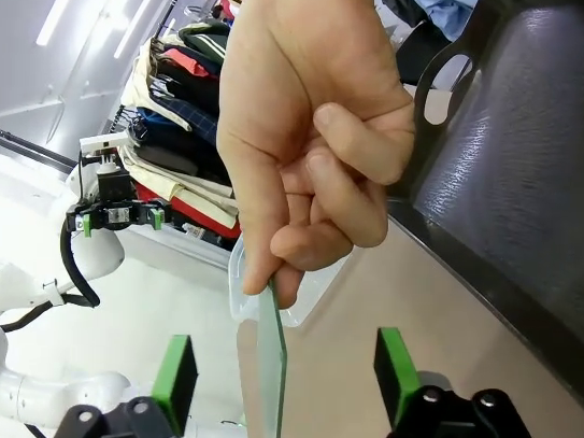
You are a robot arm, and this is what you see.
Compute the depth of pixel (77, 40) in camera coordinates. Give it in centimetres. 307
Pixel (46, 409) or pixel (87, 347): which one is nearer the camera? pixel (46, 409)
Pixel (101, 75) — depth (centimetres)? 439
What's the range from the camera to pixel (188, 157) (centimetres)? 169
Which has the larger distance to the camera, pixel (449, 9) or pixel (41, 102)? pixel (41, 102)
